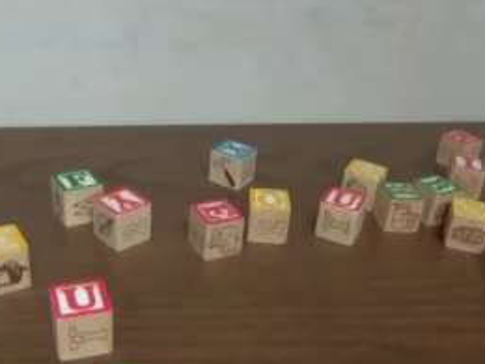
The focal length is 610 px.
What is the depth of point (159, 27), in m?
0.575
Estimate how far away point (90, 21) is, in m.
0.556
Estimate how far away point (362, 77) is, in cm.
65.7
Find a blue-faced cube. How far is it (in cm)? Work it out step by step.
Position in the image: (232, 154)
Edges: (233, 140), (233, 189)
Size in the image = 189 − 140 = 49 px
Real size ≈ 4.1 cm
Depth = focal length × real size / size in the image = 610 × 4.1 / 49 = 51.0 cm
